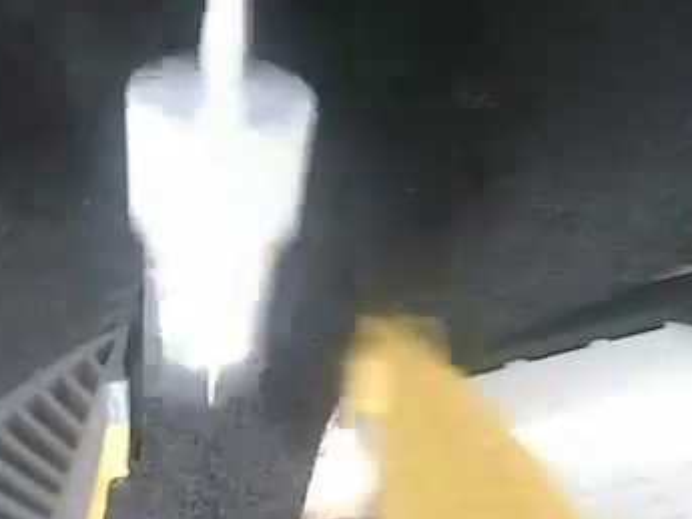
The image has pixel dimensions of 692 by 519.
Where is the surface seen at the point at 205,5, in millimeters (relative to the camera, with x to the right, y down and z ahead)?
(-19, -35, 122)

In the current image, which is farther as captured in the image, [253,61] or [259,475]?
[259,475]

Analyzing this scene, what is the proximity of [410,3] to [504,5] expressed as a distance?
1.4cm

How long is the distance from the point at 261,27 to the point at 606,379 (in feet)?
0.30

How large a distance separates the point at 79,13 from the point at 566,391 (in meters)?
0.11

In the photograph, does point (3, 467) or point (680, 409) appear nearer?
point (3, 467)

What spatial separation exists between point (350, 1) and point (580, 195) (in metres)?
0.05

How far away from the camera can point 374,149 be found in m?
0.14

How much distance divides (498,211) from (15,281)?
8.0 cm

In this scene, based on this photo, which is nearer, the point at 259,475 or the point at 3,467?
the point at 3,467

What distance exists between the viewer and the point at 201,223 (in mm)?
113

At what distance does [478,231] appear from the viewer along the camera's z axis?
6.14 inches

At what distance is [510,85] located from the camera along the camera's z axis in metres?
0.14

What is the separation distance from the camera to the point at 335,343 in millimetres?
164

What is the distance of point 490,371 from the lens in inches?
6.92

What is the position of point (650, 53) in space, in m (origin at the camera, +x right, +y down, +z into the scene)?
(0.045, -0.031, 0.143)

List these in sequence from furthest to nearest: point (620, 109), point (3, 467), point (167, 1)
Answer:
1. point (620, 109)
2. point (167, 1)
3. point (3, 467)

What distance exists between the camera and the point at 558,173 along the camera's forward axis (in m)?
0.15

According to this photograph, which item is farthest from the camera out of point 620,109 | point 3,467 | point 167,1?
point 620,109

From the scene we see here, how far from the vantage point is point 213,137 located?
107 mm

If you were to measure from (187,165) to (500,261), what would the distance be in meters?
0.07

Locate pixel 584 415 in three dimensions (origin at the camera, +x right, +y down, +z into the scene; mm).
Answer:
(42, 28, 171)

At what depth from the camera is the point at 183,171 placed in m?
0.11
